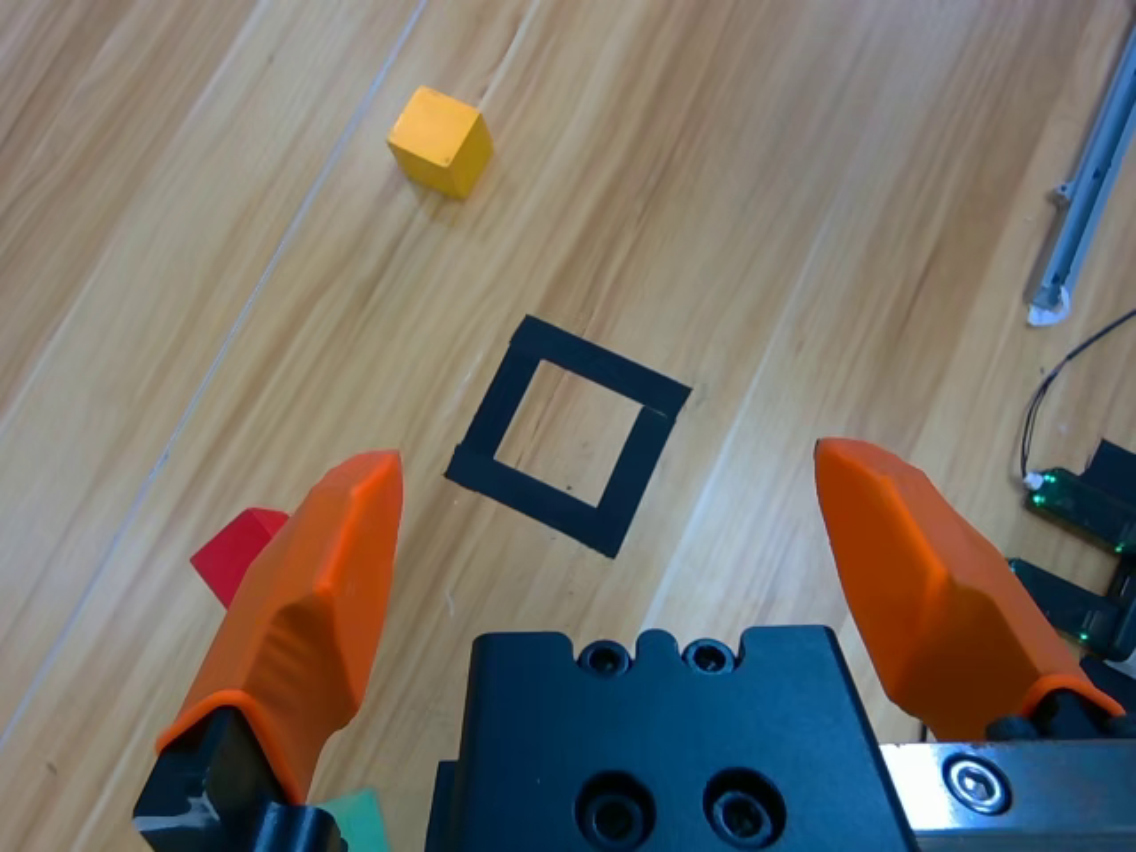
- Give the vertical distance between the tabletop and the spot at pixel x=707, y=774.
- Roughly 12.0 inches
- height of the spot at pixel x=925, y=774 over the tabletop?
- Roughly 11.9 inches
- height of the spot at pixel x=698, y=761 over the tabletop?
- Roughly 12.0 inches
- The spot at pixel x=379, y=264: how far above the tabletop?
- Roughly 0.0 inches
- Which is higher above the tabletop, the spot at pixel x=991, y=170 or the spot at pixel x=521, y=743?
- The spot at pixel x=521, y=743
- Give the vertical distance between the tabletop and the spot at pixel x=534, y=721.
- Roughly 11.9 inches
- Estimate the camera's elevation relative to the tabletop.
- Roughly 14.8 inches
